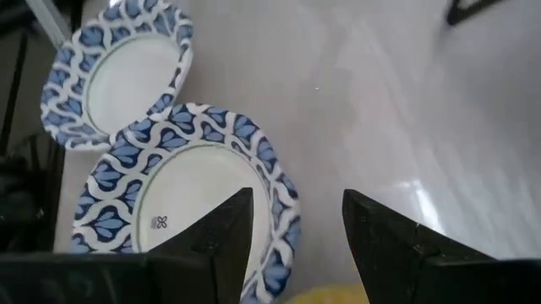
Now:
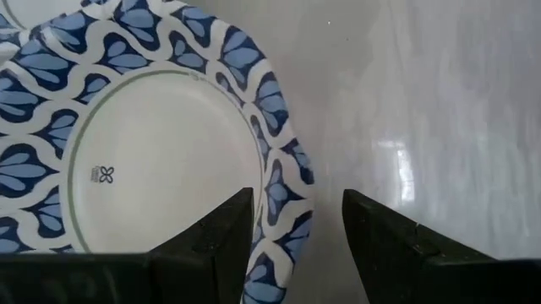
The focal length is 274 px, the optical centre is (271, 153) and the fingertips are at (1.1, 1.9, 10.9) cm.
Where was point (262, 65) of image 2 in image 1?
[258, 133]
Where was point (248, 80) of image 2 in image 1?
[251, 143]
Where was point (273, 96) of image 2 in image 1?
[267, 150]
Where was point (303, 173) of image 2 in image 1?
[290, 192]
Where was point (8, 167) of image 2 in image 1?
[102, 222]
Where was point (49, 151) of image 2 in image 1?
[125, 209]
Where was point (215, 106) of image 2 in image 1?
[233, 165]
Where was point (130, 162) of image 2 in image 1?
[178, 211]
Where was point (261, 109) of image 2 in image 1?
[261, 159]
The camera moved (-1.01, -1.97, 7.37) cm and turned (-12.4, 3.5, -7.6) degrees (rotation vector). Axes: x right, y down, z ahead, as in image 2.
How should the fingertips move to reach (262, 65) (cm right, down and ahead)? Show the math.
Match in image 1: (258, 133)
Lens distortion: small, but the parallax is too slight for a reliable depth
Depth by eye ≈ 13.1 cm
Right of the camera = (x − centre x) × depth / focal length = (262 − 271) × 13.1 / 274 = -0.4 cm
Down from the camera = (y − centre y) × depth / focal length = (65 − 153) × 13.1 / 274 = -4.2 cm
From the fingertips = (right, down, depth) − fingertips = (-0.4, -4.2, 13.1) − (1.1, 1.9, 10.9) = (-1.5, -6.1, 2.2) cm
Is that point where the fingertips would close? no
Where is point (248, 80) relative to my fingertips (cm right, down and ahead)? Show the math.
Match in image 1: (251, 143)
Lens distortion: small
With the camera's turn undone = (251, 143) rotated by (12.4, -3.5, 7.6) degrees = (239, 78)
Shift in x = 239 − 248 = -9 px, too small to triangulate
Depth by eye ≈ 13.6 cm
Right of the camera = (x − centre x) × depth / focal length = (248 − 271) × 13.6 / 274 = -1.1 cm
Down from the camera = (y − centre y) × depth / focal length = (80 − 153) × 13.6 / 274 = -3.6 cm
From the fingertips = (right, down, depth) − fingertips = (-1.1, -3.6, 13.6) − (1.1, 1.9, 10.9) = (-2.2, -5.5, 2.7) cm
Is that point where the fingertips would close? no
